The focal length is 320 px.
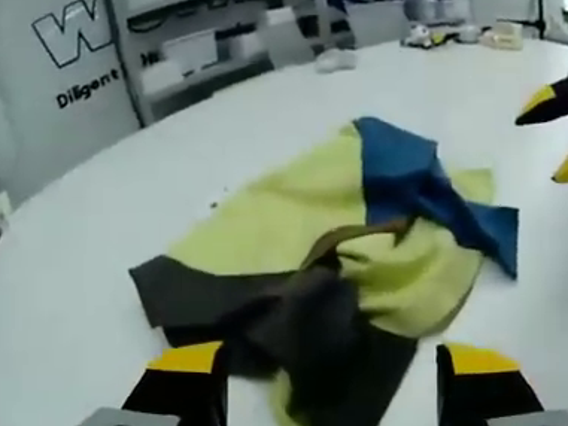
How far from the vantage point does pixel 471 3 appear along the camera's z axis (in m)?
3.517

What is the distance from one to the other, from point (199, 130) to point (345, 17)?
2.995m

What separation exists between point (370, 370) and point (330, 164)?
8.11 inches

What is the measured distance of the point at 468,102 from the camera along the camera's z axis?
1.603 ft

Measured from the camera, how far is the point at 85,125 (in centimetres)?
198.7

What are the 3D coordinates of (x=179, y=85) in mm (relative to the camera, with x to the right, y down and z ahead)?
(-673, -773, 1787)

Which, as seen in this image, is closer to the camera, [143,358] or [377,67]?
[143,358]

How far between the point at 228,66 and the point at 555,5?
4950 mm

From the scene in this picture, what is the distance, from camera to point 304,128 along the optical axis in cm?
51.8

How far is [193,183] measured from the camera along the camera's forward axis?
0.448m

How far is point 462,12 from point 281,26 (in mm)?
3318

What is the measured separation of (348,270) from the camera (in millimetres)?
221

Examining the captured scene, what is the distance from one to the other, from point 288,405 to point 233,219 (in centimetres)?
20.2

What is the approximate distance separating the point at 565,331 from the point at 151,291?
318 millimetres

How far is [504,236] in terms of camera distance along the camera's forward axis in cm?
22.4

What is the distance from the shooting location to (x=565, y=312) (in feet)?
0.499

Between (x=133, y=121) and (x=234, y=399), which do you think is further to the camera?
(x=133, y=121)

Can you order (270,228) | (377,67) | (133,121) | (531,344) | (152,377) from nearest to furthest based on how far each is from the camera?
(152,377)
(531,344)
(270,228)
(377,67)
(133,121)

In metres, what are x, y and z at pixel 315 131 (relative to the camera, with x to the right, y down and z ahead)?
(0.049, -0.131, 0.500)

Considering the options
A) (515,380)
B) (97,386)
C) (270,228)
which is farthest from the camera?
(270,228)

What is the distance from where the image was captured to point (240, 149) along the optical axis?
50.7cm

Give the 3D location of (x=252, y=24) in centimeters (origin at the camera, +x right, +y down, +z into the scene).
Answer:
(-34.2, -166.2, 246.5)

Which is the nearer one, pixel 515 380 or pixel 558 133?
pixel 515 380
